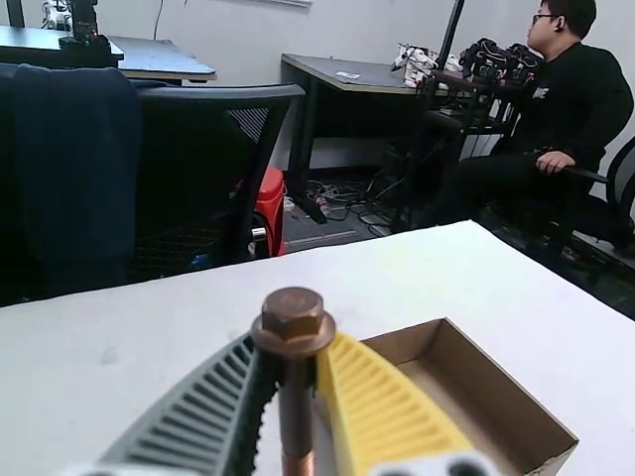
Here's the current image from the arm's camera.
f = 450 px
Along the viewing direction, how far away is the spot at pixel (386, 45)?
=> 2.73 meters
Where along the depth axis is the spot at pixel (38, 252), counting from the camera?
=> 0.52 meters
Is the spot at pixel (372, 60) in excess of 1.2 meters from the lens? Yes or no?
=> Yes
